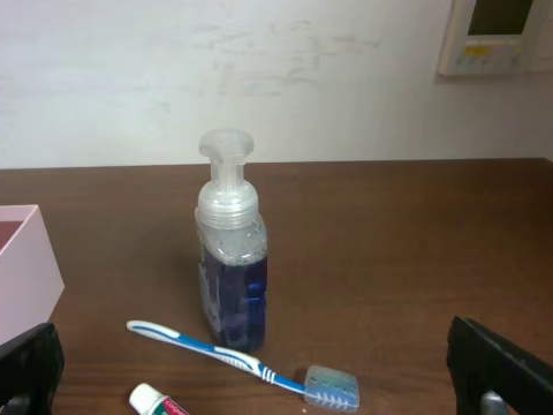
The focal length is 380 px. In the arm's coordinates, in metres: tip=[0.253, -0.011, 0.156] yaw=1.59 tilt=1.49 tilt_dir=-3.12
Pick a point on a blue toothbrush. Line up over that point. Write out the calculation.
Blue toothbrush: at (330, 391)
Going straight down, the gripper lands: below the picture
Error right in the picture ≈ 0.058 m
Error up in the picture ≈ 0.092 m
Picture right, in the arm's axes = (cos(yaw), sin(yaw)) = (cos(1.59), sin(1.59)) = (-0.019, 1.000)
Picture up, in the arm's axes = (-sin(yaw), cos(yaw)) = (-1.000, -0.019)
Move = error right * picture right + error up * picture up = 0.058 * (-0.019, 1.000) + 0.092 * (-1.000, -0.019) = (-0.093, 0.056) m
Target = tip + move = (0.253, -0.011) + (-0.093, 0.056) = (0.160, 0.045) m
Length of the move = sqrt((-0.093)^2 + 0.056^2) = 0.109 m
Lined up to begin with (within 0.02 m)? 0.109 >= 0.02, so no
